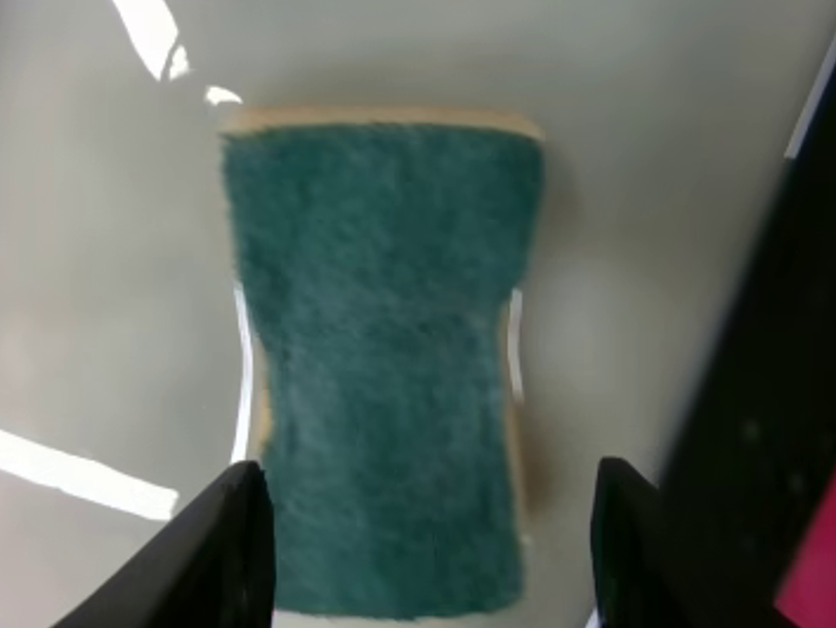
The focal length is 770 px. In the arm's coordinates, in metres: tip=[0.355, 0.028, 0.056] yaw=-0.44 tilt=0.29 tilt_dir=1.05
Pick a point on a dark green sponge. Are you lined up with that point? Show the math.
Dark green sponge: pixel (381, 197)
Where the gripper would land: (423, 391)
Gap right in the picture: about -0.007 m
Gap up in the picture: about 0.034 m
Picture right, in the arm's axes = (cos(yaw), sin(yaw)) = (cos(-0.44), sin(-0.44)) = (0.905, -0.426)
Picture up, in the arm's axes = (-sin(yaw), cos(yaw)) = (0.426, 0.905)
Move = gap right * picture right + gap up * picture up = -0.007 * (0.905, -0.426) + 0.034 * (0.426, 0.905) = (0.008, 0.034) m
Target = tip + move = (0.355, 0.028) + (0.008, 0.034) = (0.363, 0.062) m
Length of the move = sqrt(0.008^2 + 0.034^2) = 0.035 m
Lined up (within 0.02 m)? 0.035 >= 0.02, so no
